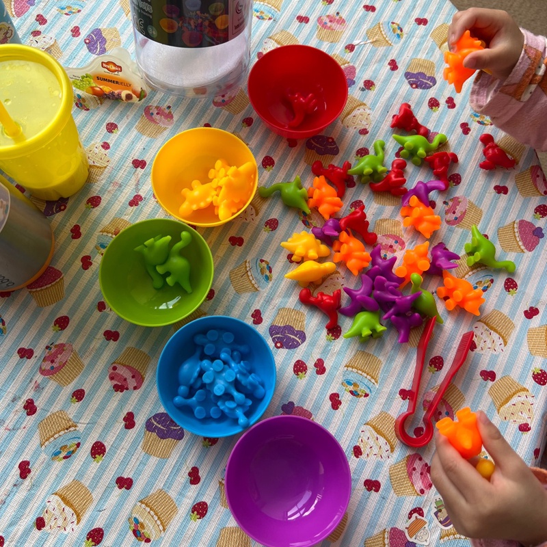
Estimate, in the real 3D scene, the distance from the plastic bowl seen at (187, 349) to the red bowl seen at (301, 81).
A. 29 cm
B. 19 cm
A. 29 cm
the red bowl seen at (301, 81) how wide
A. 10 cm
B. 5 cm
A. 10 cm
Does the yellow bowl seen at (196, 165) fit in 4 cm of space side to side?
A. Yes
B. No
B. No
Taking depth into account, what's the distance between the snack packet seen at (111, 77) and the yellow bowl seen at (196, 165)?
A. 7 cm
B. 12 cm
B. 12 cm
